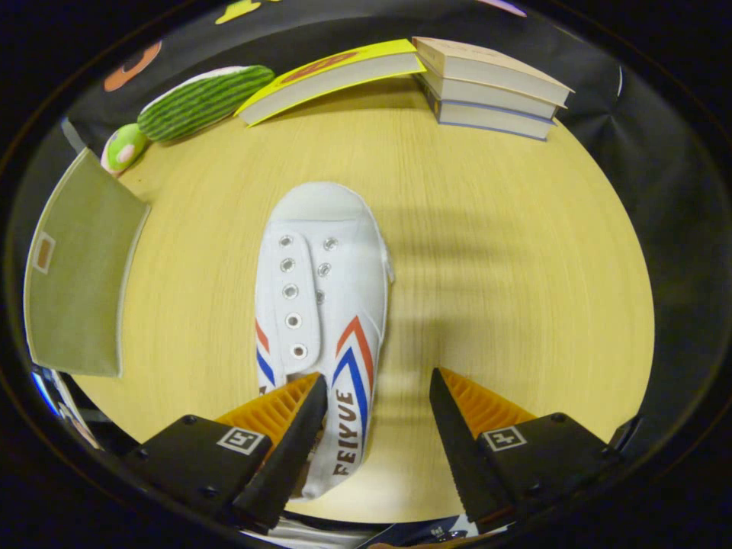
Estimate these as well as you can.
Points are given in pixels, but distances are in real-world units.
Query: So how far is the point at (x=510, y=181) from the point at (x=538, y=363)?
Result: I get 21.0 cm.
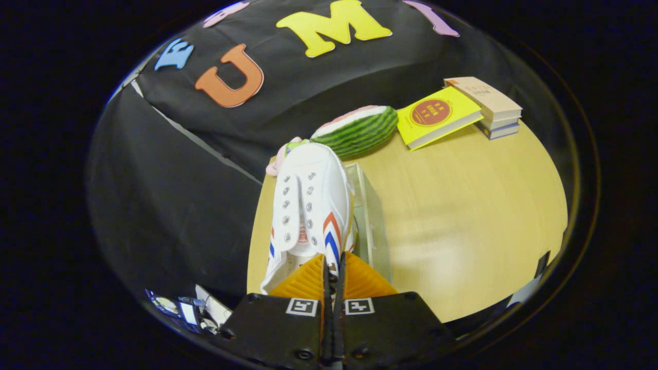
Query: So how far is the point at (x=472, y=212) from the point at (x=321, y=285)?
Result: I get 38.6 cm.
